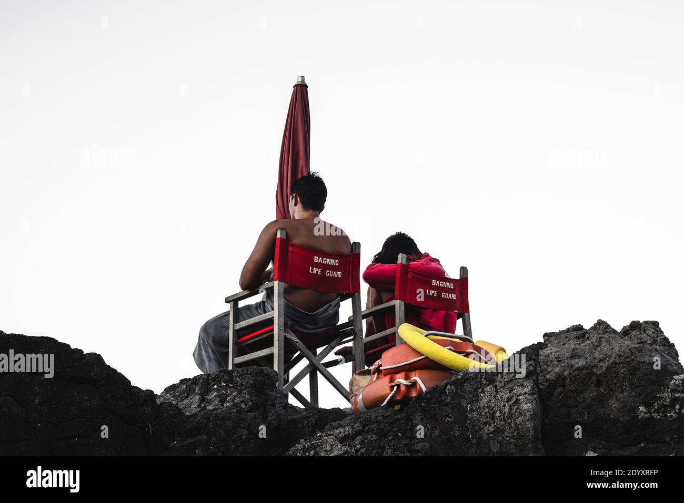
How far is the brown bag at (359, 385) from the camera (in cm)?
412.9
